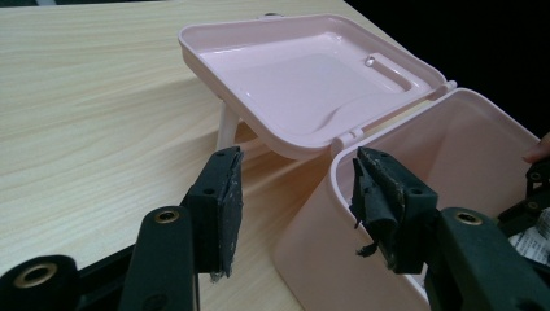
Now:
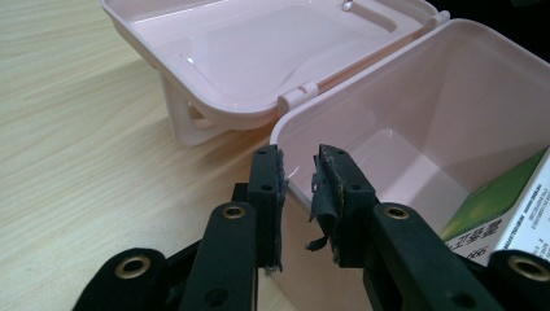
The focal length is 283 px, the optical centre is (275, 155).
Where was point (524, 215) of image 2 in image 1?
hidden
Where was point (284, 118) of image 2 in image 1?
[339, 155]
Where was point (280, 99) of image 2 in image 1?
[336, 139]
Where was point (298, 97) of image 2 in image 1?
[350, 140]
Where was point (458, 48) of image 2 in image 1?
[460, 111]
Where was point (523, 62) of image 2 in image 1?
[511, 130]
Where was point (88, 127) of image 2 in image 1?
[132, 137]
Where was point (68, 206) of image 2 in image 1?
[111, 208]
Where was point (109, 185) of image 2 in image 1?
[149, 193]
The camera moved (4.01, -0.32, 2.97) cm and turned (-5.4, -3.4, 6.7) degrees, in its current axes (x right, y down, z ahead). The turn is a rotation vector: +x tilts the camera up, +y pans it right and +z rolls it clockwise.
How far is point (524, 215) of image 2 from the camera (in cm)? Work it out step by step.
Same point in image 1: hidden, so can't triangulate
Estimated depth ≈ 15.9 cm
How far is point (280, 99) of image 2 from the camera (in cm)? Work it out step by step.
Same point in image 1: (336, 139)
Lens distortion: small
With the camera's turn undone = (336, 139) rotated by (5.4, 3.4, -6.7) degrees = (351, 103)
Disparity in x = 351 − 280 = 71 px
Pixels from centre = 351 − 275 = 76 px
Depth = (focal length × move right − pixels from centre × move ahead) / disparity = (283 × 4.01 − 76 × 2.97) / 71 = (1134.83 − 225.72) / 71 = 909.11 / 71 = 12.8 cm
